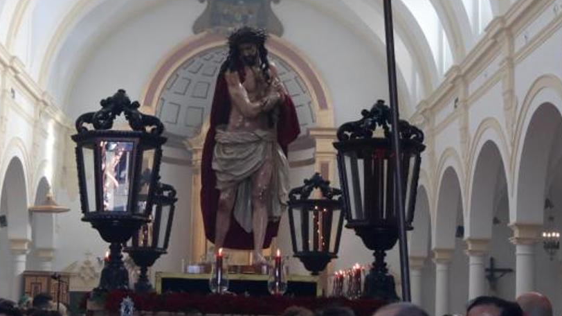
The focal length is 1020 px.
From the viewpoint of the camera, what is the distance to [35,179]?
23778mm

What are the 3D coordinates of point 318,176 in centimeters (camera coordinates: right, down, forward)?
(48, 24, 1339)

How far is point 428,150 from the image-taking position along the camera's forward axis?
24281 millimetres

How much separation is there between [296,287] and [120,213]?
1.94 meters

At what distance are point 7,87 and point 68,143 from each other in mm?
6503

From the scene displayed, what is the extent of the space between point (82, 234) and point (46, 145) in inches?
96.5

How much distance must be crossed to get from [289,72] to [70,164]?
6.25m

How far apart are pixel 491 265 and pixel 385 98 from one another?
5.22 meters

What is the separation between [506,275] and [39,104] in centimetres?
1259

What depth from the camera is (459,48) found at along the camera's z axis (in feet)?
67.2

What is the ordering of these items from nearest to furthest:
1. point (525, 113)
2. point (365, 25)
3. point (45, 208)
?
point (525, 113), point (45, 208), point (365, 25)

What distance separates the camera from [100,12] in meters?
24.6

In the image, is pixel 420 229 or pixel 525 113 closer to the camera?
pixel 525 113

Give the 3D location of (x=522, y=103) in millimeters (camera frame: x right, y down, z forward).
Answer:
(3835, -863, 16377)

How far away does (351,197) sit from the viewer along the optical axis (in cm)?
851

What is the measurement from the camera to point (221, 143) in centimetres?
874

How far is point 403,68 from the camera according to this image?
26.5m

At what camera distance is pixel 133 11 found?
25884 mm

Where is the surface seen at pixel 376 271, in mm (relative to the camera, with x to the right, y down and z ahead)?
(776, 923, 8325)

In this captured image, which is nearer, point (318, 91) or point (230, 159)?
point (230, 159)

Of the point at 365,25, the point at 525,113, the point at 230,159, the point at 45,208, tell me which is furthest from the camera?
the point at 365,25

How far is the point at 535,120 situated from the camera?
15930 mm
